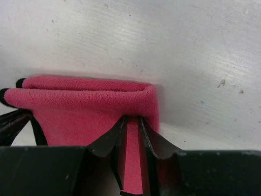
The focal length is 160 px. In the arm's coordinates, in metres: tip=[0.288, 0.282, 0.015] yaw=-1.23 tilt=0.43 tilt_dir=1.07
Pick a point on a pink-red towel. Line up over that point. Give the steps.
Pink-red towel: at (90, 102)
Going straight down, the gripper lands at: (132, 119)
Gap right in the picture ≈ -0.032 m
Gap up in the picture ≈ 0.022 m
Picture right, in the arm's axes = (cos(yaw), sin(yaw)) = (cos(-1.23), sin(-1.23)) = (0.334, -0.942)
Picture up, in the arm's axes = (-sin(yaw), cos(yaw)) = (0.942, 0.334)
Move = gap right × picture right + gap up × picture up = -0.032 × (0.334, -0.942) + 0.022 × (0.942, 0.334) = (0.010, 0.037) m
Target = tip + move = (0.288, 0.282) + (0.010, 0.037) = (0.298, 0.319) m
Length of the move = √(0.010² + 0.037²) = 0.038 m
Lined up already (within 0.02 m)? 0.038 ≥ 0.02, so no
